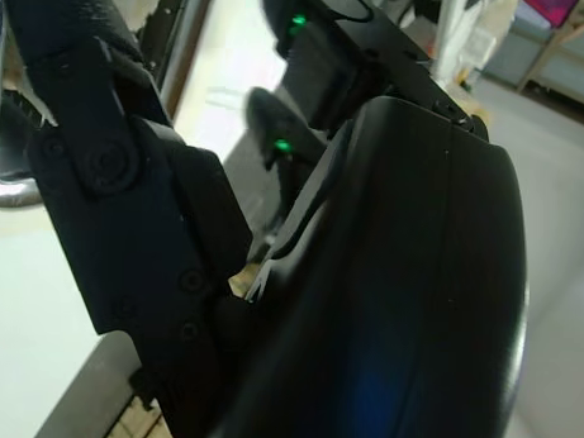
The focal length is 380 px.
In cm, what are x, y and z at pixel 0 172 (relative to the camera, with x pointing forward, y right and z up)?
(13.7, -11.4, 1.8)

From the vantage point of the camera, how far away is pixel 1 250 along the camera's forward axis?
355 mm

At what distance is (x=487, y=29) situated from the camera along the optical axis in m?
1.514

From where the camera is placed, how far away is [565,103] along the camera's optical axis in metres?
4.654

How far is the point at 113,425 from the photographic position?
337.8 cm

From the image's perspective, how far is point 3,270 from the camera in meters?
0.373

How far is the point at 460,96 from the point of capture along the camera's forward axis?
1.909 m

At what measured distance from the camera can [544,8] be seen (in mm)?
1324

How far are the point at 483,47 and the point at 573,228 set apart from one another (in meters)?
3.857

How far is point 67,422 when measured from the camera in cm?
278.5

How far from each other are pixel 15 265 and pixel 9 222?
0.293 meters

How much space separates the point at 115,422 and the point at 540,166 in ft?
17.054

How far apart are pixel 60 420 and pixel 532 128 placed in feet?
18.177

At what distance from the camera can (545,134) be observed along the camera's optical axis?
4681 millimetres

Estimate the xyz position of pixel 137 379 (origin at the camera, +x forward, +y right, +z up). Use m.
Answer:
(3.258, -1.319, -1.363)

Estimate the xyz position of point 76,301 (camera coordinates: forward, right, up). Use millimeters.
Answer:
(520, -303, -117)
